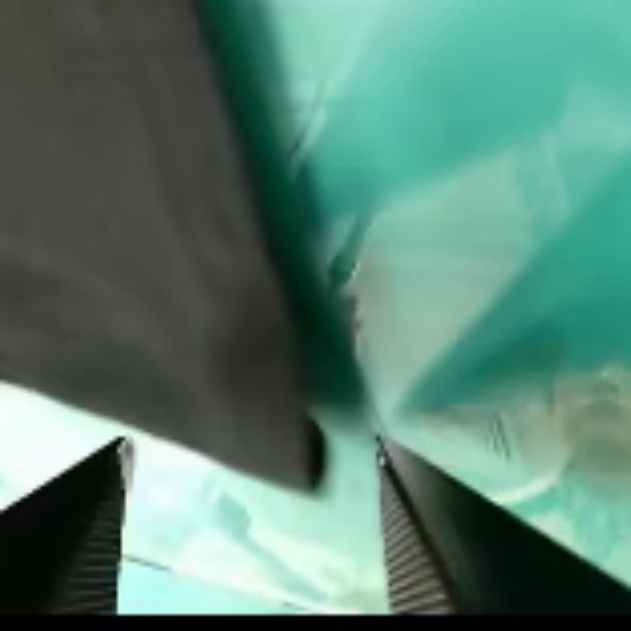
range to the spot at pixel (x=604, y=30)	0.111 m.
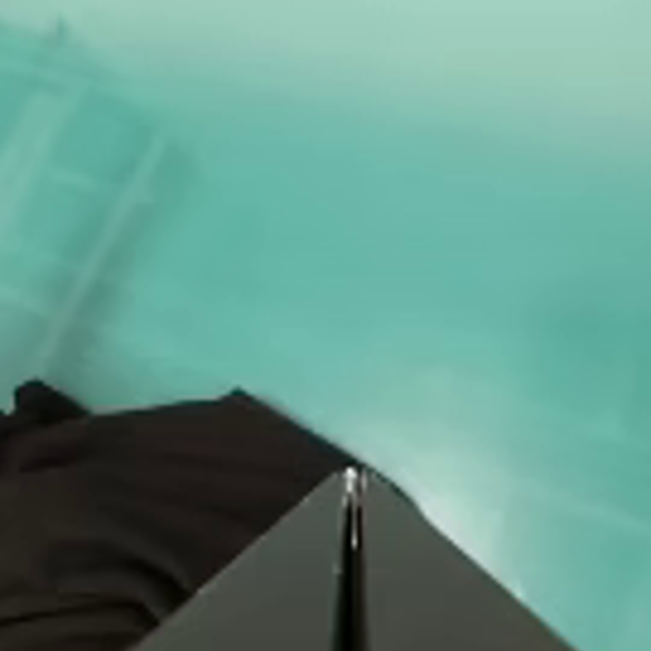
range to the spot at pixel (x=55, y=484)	0.580 m.
